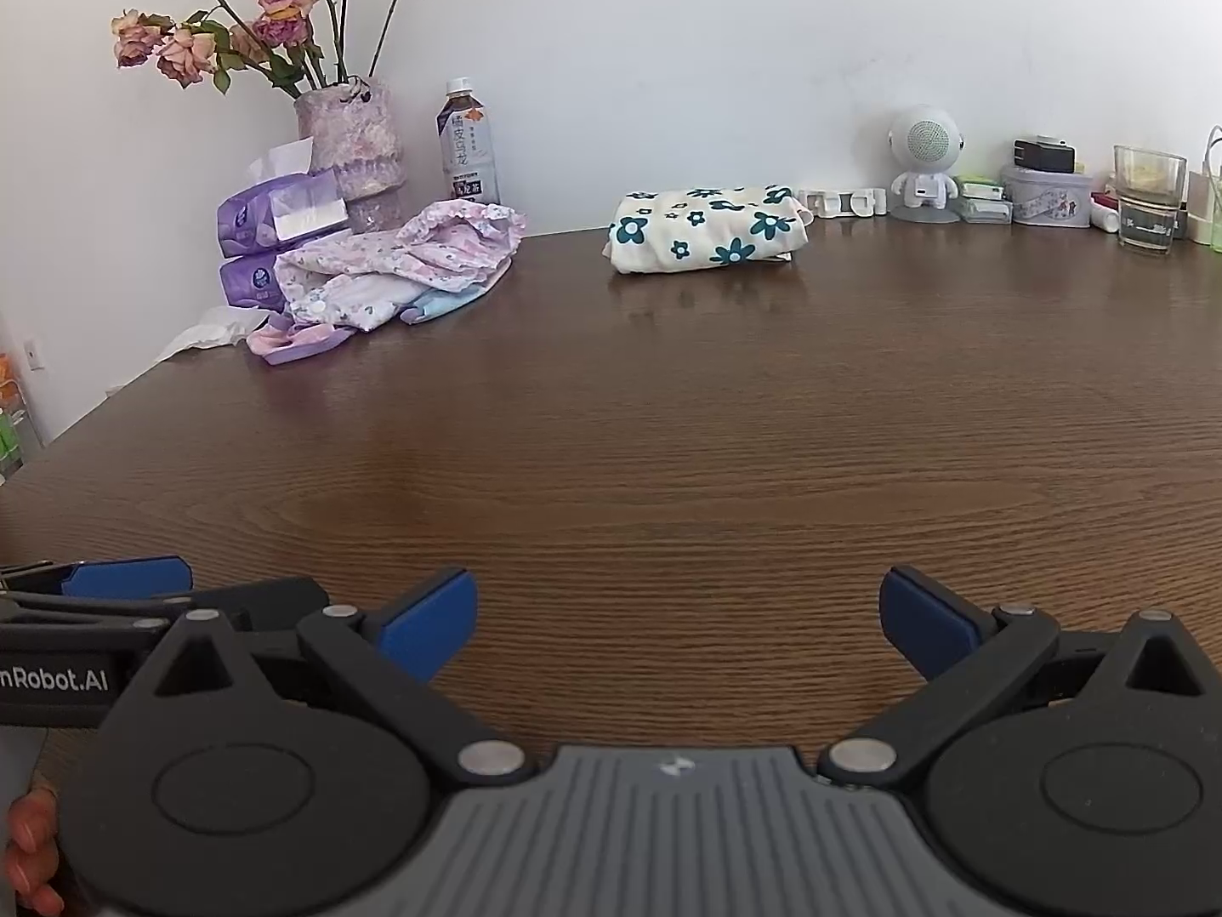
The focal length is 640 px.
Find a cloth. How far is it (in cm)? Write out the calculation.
Position in the image: (701, 228)
Edges: (608, 235), (810, 221)
Apparent size = sqrt((810 - 608)^2 + (235 - 221)^2) = 202 px
Physical size: about 16.4 cm
Distance = focal length * physical size / apparent size = 640 * 16.4 / 202 = 52.0 cm
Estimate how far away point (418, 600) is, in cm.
10.4
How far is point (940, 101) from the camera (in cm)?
64.5
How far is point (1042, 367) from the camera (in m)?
0.30
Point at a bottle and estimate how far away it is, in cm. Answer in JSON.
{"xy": [465, 132], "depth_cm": 65.1}
